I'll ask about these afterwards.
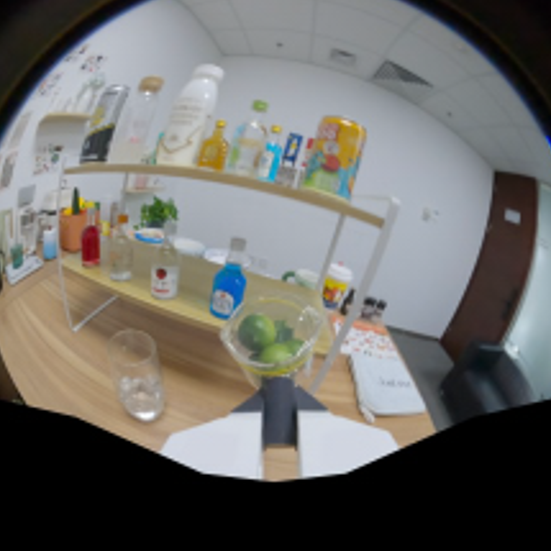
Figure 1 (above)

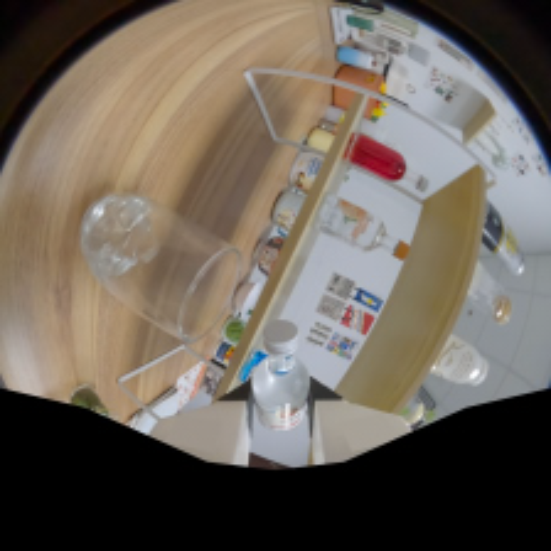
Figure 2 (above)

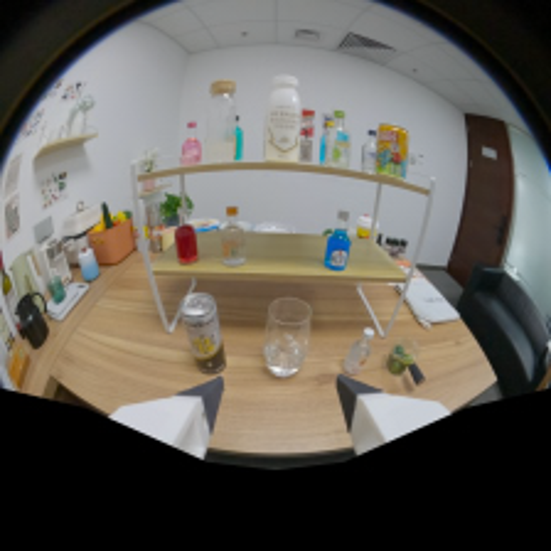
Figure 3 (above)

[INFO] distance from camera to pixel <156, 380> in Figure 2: 0.354 m
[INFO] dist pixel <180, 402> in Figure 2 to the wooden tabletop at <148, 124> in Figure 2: 0.716 m
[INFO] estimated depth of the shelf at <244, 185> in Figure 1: 0.198 m
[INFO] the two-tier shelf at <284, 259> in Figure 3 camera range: 0.389 m
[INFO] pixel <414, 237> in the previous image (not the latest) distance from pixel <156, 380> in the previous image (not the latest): 0.564 m
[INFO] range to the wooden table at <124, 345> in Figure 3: 0.366 m
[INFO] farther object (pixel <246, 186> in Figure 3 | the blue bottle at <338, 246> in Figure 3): Pixel <246, 186> in Figure 3
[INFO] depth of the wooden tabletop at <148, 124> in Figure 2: 0.128 m
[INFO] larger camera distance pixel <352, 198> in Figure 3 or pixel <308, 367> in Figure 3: Pixel <352, 198> in Figure 3
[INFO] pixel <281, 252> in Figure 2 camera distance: 0.174 m
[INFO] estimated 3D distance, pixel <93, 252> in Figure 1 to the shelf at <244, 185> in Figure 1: 0.284 m
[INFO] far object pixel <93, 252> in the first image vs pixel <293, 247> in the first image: Pixel <293, 247> in the first image
